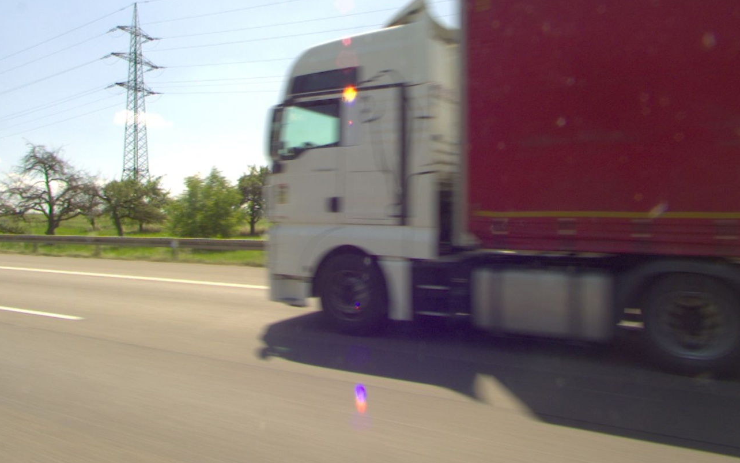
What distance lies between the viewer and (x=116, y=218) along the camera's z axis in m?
44.4

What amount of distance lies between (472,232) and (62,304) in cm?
685

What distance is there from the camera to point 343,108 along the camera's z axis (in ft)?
23.1

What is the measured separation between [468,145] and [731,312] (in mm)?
2852

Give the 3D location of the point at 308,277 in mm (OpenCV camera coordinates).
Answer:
(-788, 568, 7264)

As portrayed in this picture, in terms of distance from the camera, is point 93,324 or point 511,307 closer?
point 511,307

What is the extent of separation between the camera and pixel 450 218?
6.26 m

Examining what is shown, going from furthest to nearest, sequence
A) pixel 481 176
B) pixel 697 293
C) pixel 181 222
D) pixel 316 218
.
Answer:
1. pixel 181 222
2. pixel 316 218
3. pixel 481 176
4. pixel 697 293

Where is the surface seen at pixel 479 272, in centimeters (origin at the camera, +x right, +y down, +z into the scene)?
(120, 42, 627)

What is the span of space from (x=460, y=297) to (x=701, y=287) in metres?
2.39

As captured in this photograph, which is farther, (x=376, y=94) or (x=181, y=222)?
(x=181, y=222)

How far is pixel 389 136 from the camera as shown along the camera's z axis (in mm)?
6658

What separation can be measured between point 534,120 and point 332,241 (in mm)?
2787

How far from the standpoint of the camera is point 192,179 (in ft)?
129

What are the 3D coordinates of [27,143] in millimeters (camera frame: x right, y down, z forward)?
(-30131, -7466, 48499)

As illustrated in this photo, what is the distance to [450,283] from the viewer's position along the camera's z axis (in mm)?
6328

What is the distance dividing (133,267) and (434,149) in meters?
12.0

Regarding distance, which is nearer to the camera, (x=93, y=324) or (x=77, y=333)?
(x=77, y=333)

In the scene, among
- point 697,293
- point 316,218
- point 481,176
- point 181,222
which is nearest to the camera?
point 697,293

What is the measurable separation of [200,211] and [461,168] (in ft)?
117

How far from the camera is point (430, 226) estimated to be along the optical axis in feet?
21.3

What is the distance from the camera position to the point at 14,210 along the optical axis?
47.4 m

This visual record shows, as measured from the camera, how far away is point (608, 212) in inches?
214
